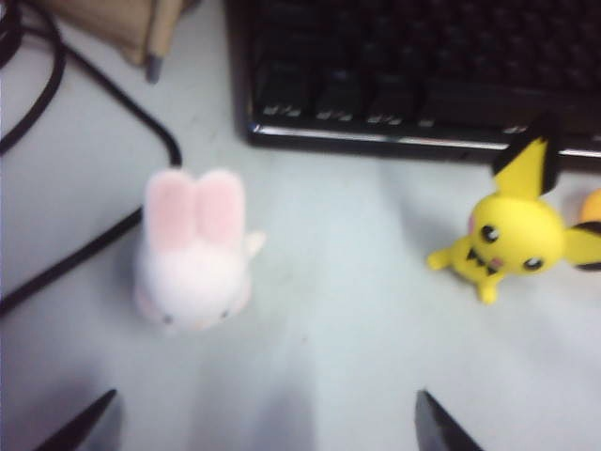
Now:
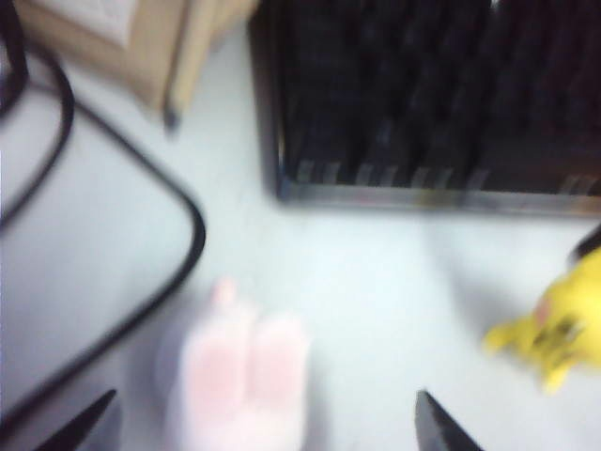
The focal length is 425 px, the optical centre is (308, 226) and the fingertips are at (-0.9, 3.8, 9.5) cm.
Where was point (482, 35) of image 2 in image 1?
out of view
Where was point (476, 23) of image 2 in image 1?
out of view
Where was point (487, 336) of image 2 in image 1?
[431, 257]
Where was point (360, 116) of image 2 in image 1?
[319, 60]
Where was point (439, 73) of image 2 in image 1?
[392, 25]
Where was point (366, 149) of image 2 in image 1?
[324, 89]
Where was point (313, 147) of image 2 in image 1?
[276, 84]
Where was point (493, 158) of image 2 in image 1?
[438, 98]
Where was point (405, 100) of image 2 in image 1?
[360, 49]
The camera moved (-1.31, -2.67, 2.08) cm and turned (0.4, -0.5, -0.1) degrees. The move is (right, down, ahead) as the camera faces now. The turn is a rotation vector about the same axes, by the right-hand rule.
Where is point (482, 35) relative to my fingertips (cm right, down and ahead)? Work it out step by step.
Match in image 1: out of view, so can't triangulate
Depth by eye ≈ 19.1 cm
Right of the camera = (x − centre x) × depth ÷ focal length = (482 − 308) × 19.1 ÷ 425 = 7.8 cm
Down from the camera = (y − centre y) × depth ÷ focal length = (35 − 226) × 19.1 ÷ 425 = -8.6 cm
From the fingertips = (right, down, depth) − fingertips = (7.8, -8.6, 19.1) − (-0.9, 3.8, 9.5) = (8.7, -12.4, 9.6) cm
Between the fingers? no
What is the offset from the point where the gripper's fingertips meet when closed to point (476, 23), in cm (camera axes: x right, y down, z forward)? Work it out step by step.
Match in image 1: out of view, so can't triangulate
Depth by eye ≈ 19.4 cm
Right of the camera = (x − centre x) × depth ÷ focal length = (476 − 308) × 19.4 ÷ 425 = 7.7 cm
Down from the camera = (y − centre y) × depth ÷ focal length = (23 − 226) × 19.4 ÷ 425 = -9.3 cm
From the fingertips = (right, down, depth) − fingertips = (7.7, -9.3, 19.4) − (-0.9, 3.8, 9.5) = (8.6, -13.1, 9.9) cm
Between the fingers? no
